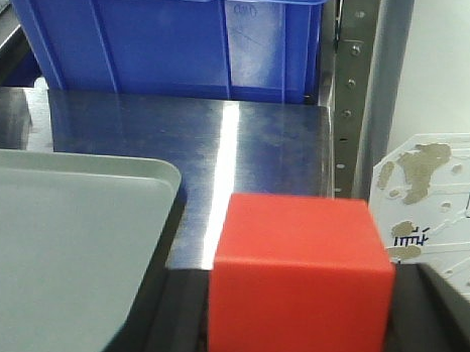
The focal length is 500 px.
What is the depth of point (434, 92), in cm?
80.5
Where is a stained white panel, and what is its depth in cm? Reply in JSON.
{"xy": [463, 202], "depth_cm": 90.5}
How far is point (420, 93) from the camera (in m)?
0.808
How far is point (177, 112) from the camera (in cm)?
55.9
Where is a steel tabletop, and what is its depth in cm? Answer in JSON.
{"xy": [222, 141], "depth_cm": 51.7}
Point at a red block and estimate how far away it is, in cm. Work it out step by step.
Location: (301, 304)
Opposite edges: (209, 299), (389, 309)
Size in pixels = sqrt((389 - 209)^2 + (309 - 299)^2) = 180 px
True size ≈ 3.3 cm
Depth = focal length * true size / size in pixels = 500 * 3.3 / 180 = 9.2 cm
